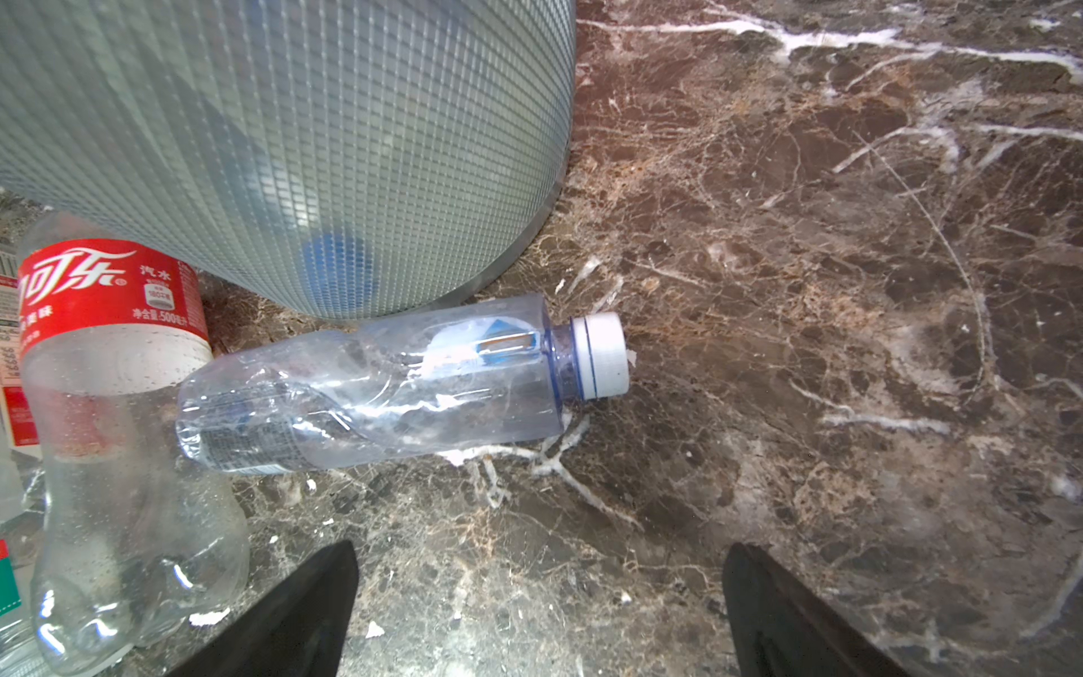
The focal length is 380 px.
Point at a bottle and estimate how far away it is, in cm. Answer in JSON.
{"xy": [464, 377], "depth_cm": 13.7}
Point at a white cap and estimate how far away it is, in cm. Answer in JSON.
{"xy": [595, 330], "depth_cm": 14.3}
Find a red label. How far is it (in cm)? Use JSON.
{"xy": [88, 283], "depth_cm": 16.8}
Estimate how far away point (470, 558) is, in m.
0.17
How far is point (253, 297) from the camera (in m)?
0.22
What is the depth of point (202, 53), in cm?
7.6
